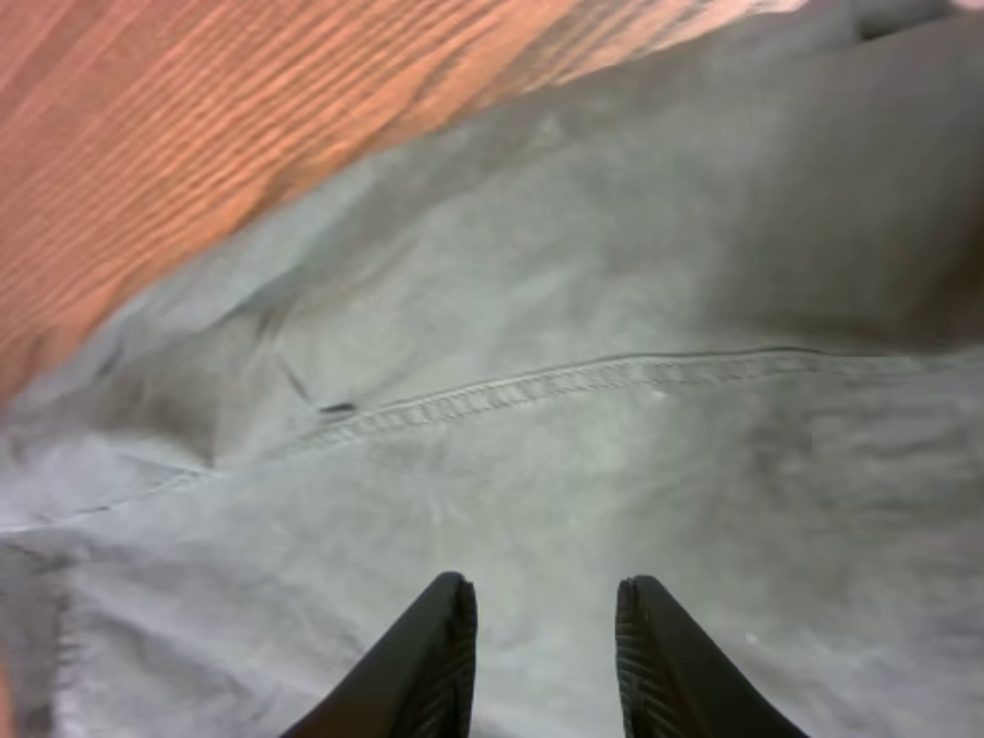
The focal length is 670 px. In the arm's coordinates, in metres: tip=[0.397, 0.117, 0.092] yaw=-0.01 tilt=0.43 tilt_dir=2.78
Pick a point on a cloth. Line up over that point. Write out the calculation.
Cloth: pixel (669, 331)
Where the gripper would land: (689, 399)
Gap right in the picture ≈ -0.006 m
Gap up in the picture ≈ 0.019 m
Picture right, in the arm's axes = (cos(yaw), sin(yaw)) = (cos(-0.01), sin(-0.01)) = (1.000, -0.010)
Picture up, in the arm's axes = (-sin(yaw), cos(yaw)) = (0.010, 1.000)
Move = gap right * picture right + gap up * picture up = -0.006 * (1.000, -0.010) + 0.019 * (0.010, 1.000) = (-0.006, 0.019) m
New position = tip + move = (0.397, 0.117) + (-0.006, 0.019) = (0.391, 0.136) m
Length of the move = sqrt((-0.006)^2 + 0.019^2) = 0.01992 m
Lined up before the move (within 0.02 m)? 0.01992 < 0.02, so yes
